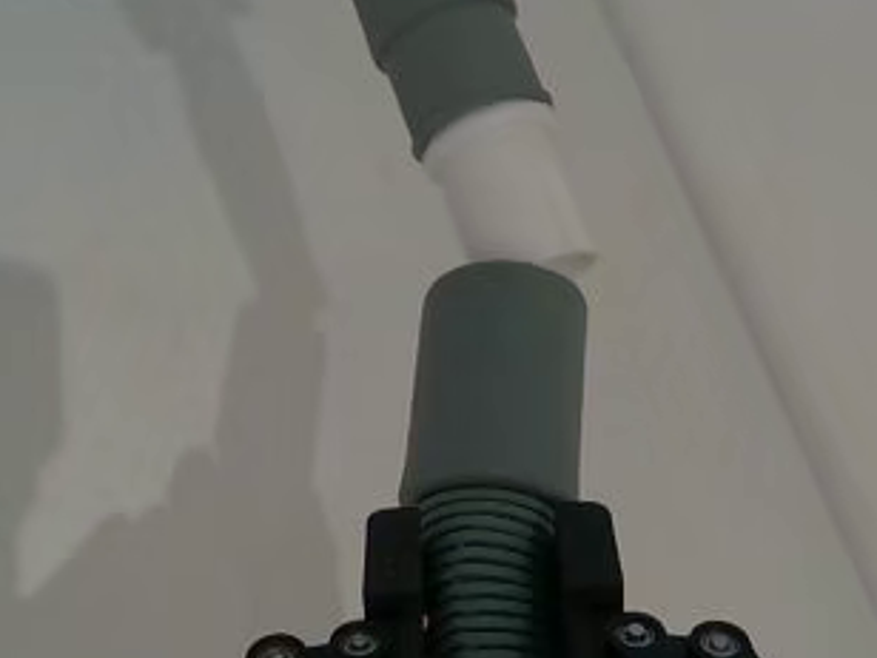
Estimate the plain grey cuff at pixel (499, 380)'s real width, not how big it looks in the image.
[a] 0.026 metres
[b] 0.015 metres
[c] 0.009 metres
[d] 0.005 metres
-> [a]
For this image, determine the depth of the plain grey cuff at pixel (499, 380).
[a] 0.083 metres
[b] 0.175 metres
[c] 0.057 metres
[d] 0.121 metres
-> [b]
